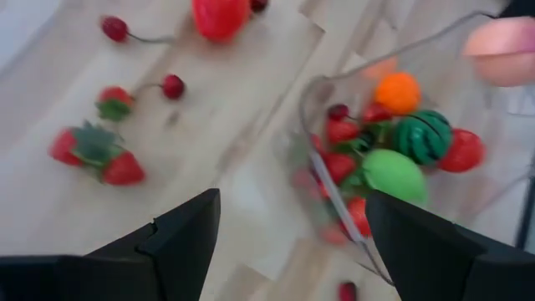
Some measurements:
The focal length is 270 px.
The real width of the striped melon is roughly 5.8 centimetres.
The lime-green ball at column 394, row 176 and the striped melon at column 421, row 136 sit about 5.2 centimetres from each other.
